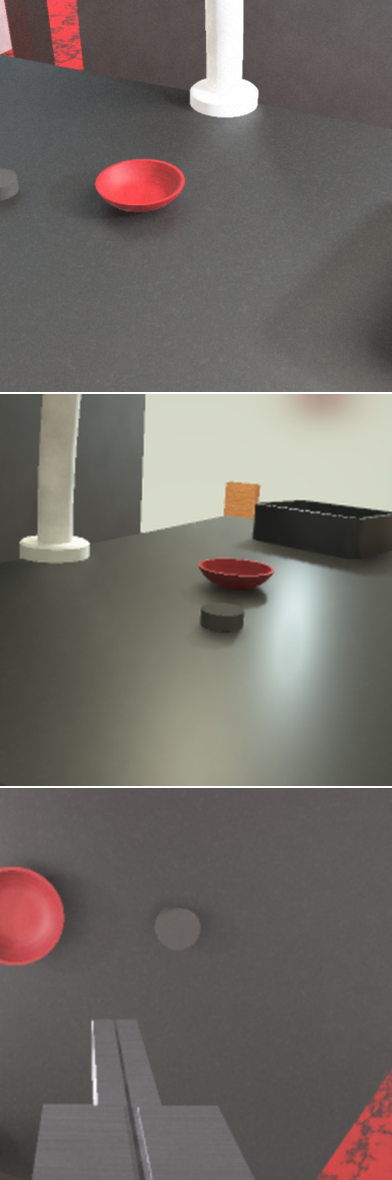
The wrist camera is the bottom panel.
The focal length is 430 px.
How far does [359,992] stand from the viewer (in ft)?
1.610

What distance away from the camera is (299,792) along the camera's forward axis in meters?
0.403

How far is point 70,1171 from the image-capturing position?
7.0cm

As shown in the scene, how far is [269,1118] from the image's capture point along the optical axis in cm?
51.7

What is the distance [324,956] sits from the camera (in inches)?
18.36

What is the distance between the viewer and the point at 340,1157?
1761mm

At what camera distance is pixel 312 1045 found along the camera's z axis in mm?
498

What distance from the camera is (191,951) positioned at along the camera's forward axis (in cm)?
42.7
